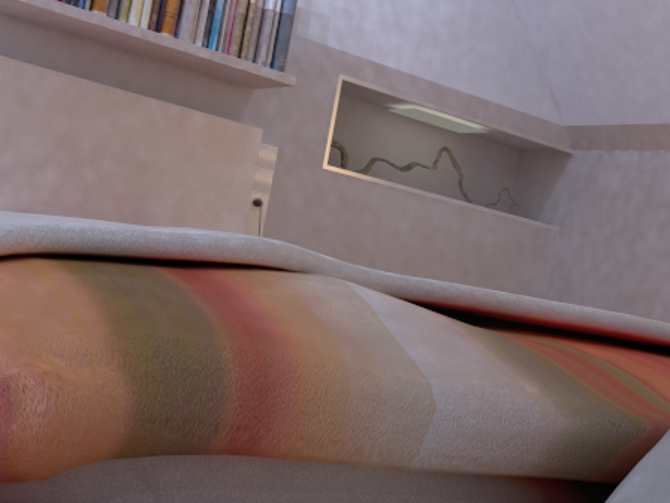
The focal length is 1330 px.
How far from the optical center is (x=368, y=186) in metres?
4.26

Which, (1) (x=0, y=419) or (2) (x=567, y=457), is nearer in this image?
(1) (x=0, y=419)

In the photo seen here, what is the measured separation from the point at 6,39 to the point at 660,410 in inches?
120

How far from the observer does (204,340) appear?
65cm

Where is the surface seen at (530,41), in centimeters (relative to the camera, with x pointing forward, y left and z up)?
(458, -67, 73)

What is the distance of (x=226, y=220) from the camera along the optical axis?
387 cm

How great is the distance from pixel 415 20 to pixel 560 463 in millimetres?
3659

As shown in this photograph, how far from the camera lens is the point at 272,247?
2.55ft

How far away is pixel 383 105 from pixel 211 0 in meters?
1.02

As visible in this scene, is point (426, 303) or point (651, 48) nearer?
point (426, 303)

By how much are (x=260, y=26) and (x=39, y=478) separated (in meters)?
3.29

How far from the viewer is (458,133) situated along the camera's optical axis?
190 inches

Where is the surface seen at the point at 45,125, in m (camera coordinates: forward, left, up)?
(3.57, 0.74, 0.32)

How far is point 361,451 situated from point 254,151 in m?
3.25

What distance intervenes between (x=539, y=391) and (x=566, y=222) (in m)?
4.00

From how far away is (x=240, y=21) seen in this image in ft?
12.3

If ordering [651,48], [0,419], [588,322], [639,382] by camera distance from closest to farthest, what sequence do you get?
[0,419] < [639,382] < [588,322] < [651,48]

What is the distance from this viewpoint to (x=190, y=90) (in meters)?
3.90

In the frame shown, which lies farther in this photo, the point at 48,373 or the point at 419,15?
the point at 419,15

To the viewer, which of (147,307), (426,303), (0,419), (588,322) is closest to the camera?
(0,419)

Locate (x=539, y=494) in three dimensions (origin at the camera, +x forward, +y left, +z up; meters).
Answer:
(0.82, -0.13, -0.15)

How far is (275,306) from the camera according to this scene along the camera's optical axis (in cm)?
72

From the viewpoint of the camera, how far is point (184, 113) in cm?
378
